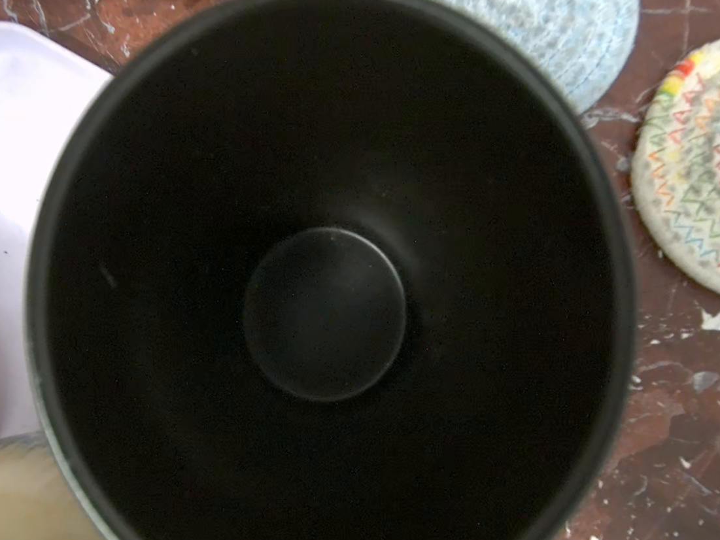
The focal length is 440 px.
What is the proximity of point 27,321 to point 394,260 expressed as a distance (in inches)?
4.28

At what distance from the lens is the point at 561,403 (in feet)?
0.254

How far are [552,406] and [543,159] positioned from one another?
0.128 feet

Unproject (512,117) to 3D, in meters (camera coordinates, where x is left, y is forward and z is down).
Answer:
(-0.025, 0.079, -0.024)

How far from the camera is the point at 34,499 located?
4.16 inches

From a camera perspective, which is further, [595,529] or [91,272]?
[595,529]

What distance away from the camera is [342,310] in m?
0.151

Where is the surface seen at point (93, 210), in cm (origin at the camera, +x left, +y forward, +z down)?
(4.5, 7.0, -0.9)

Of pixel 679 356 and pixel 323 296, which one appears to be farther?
pixel 679 356

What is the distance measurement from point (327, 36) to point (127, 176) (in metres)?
0.042

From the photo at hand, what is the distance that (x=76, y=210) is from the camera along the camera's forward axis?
0.214 ft

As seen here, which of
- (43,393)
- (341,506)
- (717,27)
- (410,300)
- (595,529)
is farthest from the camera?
(717,27)

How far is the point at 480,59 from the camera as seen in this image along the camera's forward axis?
2.94 inches

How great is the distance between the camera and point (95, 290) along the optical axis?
0.242ft

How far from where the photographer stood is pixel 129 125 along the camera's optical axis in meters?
0.069

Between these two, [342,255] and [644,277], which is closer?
[342,255]

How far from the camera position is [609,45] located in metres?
0.202

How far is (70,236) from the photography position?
0.065 meters

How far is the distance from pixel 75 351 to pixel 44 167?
0.164 m

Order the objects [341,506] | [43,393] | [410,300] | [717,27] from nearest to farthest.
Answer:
[43,393] < [341,506] < [410,300] < [717,27]

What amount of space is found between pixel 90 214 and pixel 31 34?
0.567 feet

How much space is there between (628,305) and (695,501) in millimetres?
174

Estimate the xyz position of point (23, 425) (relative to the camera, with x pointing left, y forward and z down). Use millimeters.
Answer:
(149, 175, 64)
